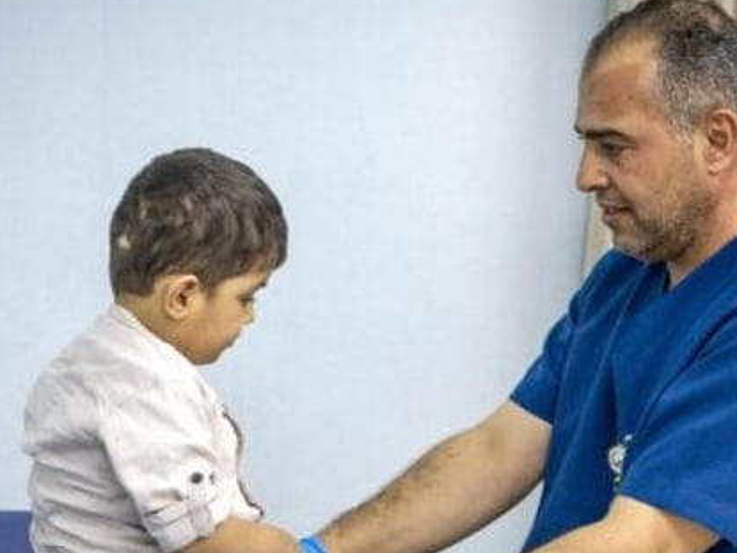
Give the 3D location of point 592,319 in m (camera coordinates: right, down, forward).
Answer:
(0.25, 0.05, 2.30)

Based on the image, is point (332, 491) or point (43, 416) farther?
point (332, 491)

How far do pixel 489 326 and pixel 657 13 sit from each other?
94 centimetres

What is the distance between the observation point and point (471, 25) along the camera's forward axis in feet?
9.58

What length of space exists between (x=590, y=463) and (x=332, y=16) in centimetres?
96

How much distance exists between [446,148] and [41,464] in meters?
1.24

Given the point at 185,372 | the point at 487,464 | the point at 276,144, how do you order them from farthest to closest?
the point at 276,144
the point at 487,464
the point at 185,372

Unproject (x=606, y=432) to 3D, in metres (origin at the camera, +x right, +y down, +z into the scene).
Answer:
(0.26, 0.17, 2.19)

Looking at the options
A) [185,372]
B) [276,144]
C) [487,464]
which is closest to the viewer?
[185,372]

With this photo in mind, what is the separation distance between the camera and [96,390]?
175 cm

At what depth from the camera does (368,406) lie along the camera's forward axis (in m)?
2.96

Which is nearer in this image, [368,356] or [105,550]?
[105,550]

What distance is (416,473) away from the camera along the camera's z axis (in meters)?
2.44

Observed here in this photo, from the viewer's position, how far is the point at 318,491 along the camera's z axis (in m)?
2.97

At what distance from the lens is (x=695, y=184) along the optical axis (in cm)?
209

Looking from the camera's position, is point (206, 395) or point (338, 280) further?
point (338, 280)

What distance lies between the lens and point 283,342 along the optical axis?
2.94 metres

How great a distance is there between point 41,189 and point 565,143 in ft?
2.44

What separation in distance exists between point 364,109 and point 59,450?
4.04 feet

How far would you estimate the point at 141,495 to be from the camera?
5.59 feet

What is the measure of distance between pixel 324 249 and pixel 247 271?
1128 millimetres

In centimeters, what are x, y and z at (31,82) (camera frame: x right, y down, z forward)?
(-47, -27, 289)

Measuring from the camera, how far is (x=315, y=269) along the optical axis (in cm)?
293
